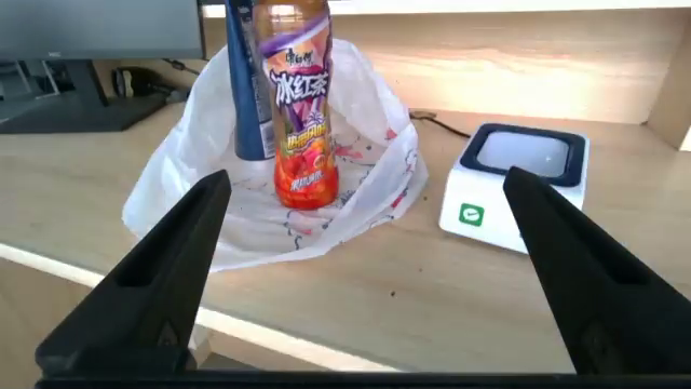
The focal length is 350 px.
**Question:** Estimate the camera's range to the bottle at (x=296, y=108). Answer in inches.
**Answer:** It's 11.8 in away.

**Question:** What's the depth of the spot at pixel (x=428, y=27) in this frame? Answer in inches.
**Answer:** Looks like 21.7 in.

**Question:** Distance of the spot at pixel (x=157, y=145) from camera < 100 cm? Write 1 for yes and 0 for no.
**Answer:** 1

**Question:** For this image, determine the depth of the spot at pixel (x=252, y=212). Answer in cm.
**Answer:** Depth: 33.3 cm.

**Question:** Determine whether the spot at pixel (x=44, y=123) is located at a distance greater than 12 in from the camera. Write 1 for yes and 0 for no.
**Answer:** 1

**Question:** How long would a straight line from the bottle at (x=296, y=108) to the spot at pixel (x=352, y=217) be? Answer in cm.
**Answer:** It's about 10.5 cm.

